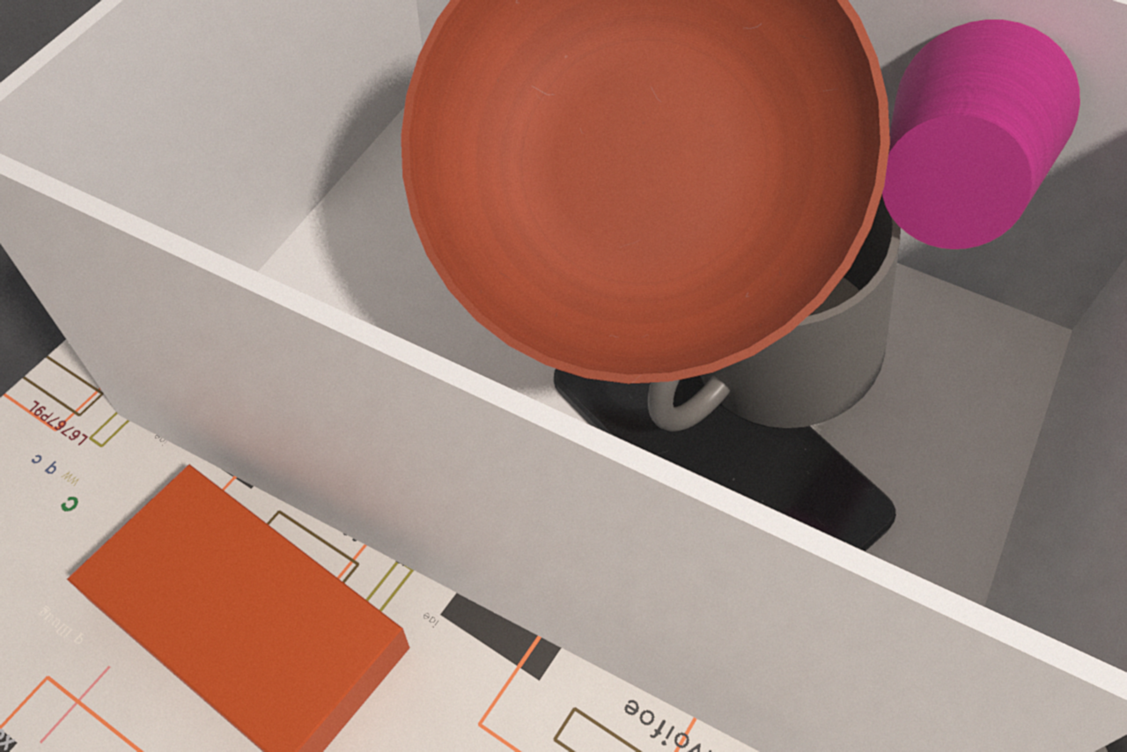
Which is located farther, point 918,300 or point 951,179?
point 918,300

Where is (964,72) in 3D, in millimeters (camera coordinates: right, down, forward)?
(142, -108, 363)

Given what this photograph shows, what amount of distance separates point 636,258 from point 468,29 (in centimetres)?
10.4

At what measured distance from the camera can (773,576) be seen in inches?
10.68

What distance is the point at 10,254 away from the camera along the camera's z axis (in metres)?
0.371

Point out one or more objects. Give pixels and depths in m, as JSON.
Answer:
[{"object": "box", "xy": [242, 615], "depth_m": 0.391}, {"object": "cup", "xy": [977, 131], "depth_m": 0.339}]

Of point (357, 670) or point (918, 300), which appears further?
point (918, 300)

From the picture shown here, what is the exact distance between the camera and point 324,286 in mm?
505

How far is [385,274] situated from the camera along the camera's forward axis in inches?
20.07

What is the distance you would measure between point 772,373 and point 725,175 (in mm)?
80

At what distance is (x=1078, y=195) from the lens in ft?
1.435

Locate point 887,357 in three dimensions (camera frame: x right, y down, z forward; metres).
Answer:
(0.154, -0.009, 0.486)

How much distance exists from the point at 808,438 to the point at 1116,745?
0.163 m

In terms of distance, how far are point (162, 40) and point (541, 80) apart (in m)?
0.145

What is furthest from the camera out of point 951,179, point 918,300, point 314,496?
point 918,300

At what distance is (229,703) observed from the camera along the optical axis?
1.223 feet

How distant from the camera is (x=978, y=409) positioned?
0.470 m

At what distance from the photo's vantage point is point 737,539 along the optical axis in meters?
0.265
